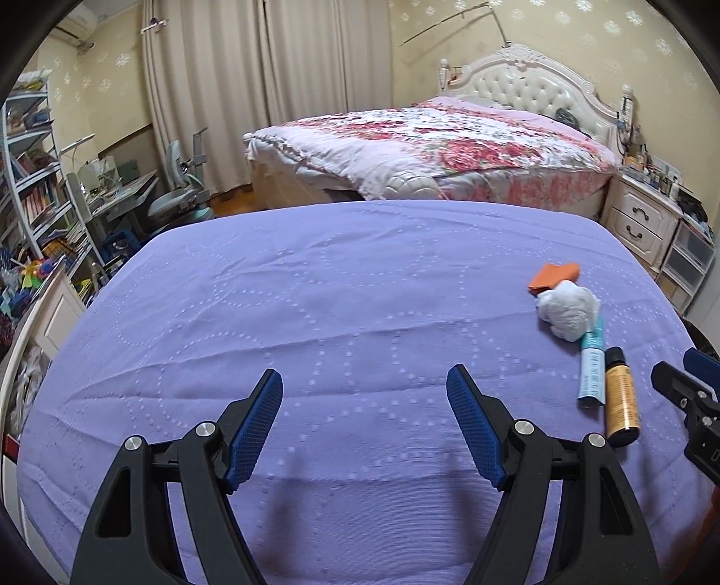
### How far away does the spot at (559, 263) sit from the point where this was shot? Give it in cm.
approximately 23.2 cm

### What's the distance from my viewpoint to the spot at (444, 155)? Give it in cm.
approximately 51.2 cm

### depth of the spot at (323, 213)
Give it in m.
approximately 0.339 m

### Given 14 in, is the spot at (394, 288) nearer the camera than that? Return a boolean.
true

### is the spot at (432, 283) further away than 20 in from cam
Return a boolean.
false

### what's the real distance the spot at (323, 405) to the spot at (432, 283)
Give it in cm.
approximately 13.1 cm

